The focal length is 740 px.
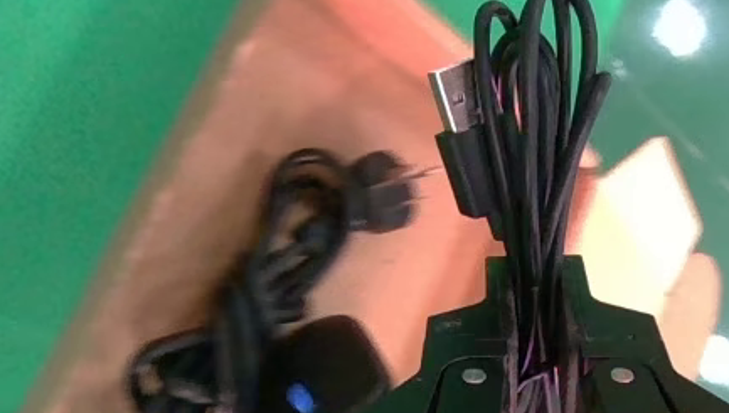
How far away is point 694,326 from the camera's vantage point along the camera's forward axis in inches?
18.51

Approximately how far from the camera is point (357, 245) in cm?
33.2

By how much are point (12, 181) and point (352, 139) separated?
5.06 inches

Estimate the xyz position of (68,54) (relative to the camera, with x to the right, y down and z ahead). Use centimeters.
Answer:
(-9.8, -5.0, 27.6)

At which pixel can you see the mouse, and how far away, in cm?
(315,390), 28.1 cm

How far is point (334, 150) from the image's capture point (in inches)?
12.79

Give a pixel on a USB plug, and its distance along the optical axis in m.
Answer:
(453, 93), 0.139 m

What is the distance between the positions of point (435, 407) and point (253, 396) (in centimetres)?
19.3

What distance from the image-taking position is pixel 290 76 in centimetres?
31.4

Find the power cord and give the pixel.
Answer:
[204, 373]

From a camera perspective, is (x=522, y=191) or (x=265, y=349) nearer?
(x=522, y=191)

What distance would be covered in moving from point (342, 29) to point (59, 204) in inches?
5.16

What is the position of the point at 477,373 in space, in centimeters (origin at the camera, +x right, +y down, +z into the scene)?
(1.8, 2.6, 11.1)

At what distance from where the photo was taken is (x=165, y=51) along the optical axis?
29.3 centimetres

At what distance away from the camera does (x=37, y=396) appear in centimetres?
27.1

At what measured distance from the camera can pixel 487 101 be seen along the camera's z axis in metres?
0.137

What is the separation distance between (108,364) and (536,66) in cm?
20.8

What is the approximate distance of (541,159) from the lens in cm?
13.7
